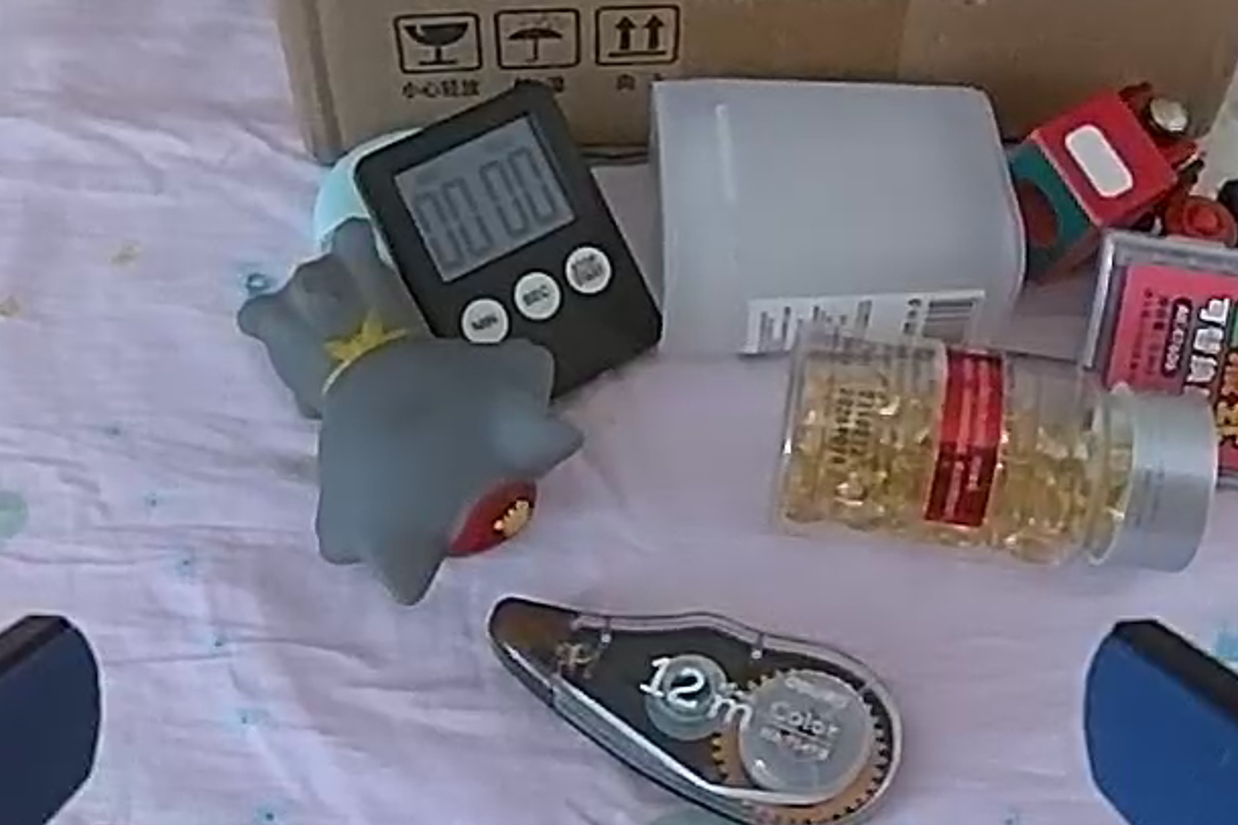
Turned a quarter turn clockwise, would the black timer at 503,222 sit above the red toy truck at 1102,171 in the picture?

Yes

Seen from the camera, which direction should I sweep my arm to get from the pill bottle at 991,456 over to the black timer at 503,222: left or right?

Left

Suppose a light puff of air blows the correction tape at 716,720 slightly toward the camera's left. Do the correction tape at 716,720 and the pill bottle at 991,456 end up further apart or closer together?

Further apart

If you rotated this photo by 180 degrees, would the pill bottle at 991,456 be the higher of the two, compared with the correction tape at 716,720?

No

